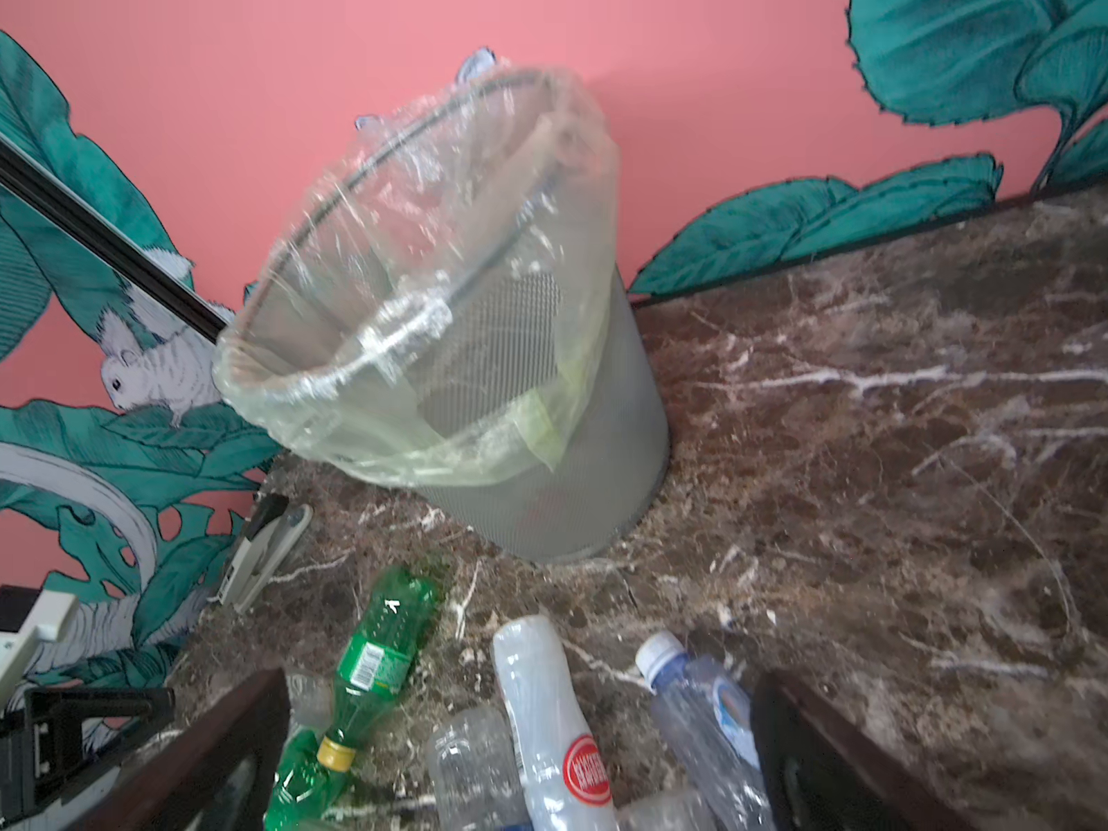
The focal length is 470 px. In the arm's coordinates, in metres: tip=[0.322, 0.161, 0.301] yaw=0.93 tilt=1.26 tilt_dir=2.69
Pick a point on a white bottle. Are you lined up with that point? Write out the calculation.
White bottle: pixel (561, 769)
Going straight down, the gripper lands at: (728, 812)
Gap right in the image ≈ -0.092 m
Gap up in the image ≈ 0.025 m
Image right, in the arm's axes = (cos(yaw), sin(yaw)) = (cos(0.93), sin(0.93)) = (0.598, 0.802)
Image up, in the arm's axes = (-sin(yaw), cos(yaw)) = (-0.802, 0.598)
Move = gap right · image right + gap up · image up = -0.092 · (0.598, 0.802) + 0.025 · (-0.802, 0.598) = (-0.075, -0.059) m
Goal = tip + move = (0.322, 0.161) + (-0.075, -0.059) = (0.247, 0.102) m
Length of the move = √((-0.075)² + (-0.059)²) = 0.095 m
Lined up (within 0.02 m)? 0.095 ≥ 0.02, so no
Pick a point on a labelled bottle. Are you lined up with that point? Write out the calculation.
Labelled bottle: pixel (699, 705)
Going straight down, the gripper lands at: (728, 812)
Gap right in the image ≈ -0.002 m
Gap up in the image ≈ 0.047 m
Image right, in the arm's axes = (cos(yaw), sin(yaw)) = (cos(0.93), sin(0.93)) = (0.598, 0.802)
Image up, in the arm's axes = (-sin(yaw), cos(yaw)) = (-0.802, 0.598)
Move = gap right · image right + gap up · image up = -0.002 · (0.598, 0.802) + 0.047 · (-0.802, 0.598) = (-0.039, 0.027) m
Goal = tip + move = (0.322, 0.161) + (-0.039, 0.027) = (0.283, 0.188) m
Length of the move = √((-0.039)² + 0.027²) = 0.047 m
Lined up (within 0.02 m)? 0.047 ≥ 0.02, so no
